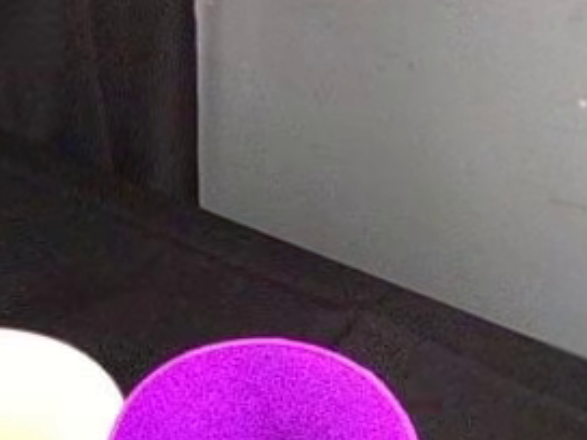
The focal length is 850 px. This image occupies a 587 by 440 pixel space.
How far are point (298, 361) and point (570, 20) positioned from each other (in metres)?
0.617

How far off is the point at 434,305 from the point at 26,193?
12.24 inches

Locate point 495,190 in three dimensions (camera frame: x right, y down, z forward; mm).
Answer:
(182, -27, 800)

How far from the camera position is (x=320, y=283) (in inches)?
20.46

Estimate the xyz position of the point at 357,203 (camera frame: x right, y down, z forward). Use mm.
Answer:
(64, -18, 896)

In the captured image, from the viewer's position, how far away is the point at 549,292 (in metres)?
0.805

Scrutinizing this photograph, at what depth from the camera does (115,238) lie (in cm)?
56.2

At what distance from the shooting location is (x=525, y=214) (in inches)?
31.15

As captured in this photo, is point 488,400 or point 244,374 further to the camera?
point 488,400

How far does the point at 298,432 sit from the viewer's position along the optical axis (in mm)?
168

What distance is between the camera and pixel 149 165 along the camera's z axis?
37.85 inches

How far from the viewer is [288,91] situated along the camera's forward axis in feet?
2.947

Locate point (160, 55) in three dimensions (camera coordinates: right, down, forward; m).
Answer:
(-0.144, -0.179, 0.903)

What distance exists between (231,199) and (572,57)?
43.0cm

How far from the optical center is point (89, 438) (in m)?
0.314

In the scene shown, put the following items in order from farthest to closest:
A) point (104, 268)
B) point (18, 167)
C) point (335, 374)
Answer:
1. point (18, 167)
2. point (104, 268)
3. point (335, 374)

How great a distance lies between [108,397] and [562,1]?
54.6 centimetres

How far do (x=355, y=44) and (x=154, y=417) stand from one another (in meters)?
0.709

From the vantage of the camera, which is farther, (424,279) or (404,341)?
(424,279)

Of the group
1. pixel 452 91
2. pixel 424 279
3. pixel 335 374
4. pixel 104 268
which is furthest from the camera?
pixel 424 279

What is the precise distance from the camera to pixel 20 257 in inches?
21.04

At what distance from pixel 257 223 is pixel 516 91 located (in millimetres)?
353

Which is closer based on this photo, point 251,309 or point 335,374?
point 335,374
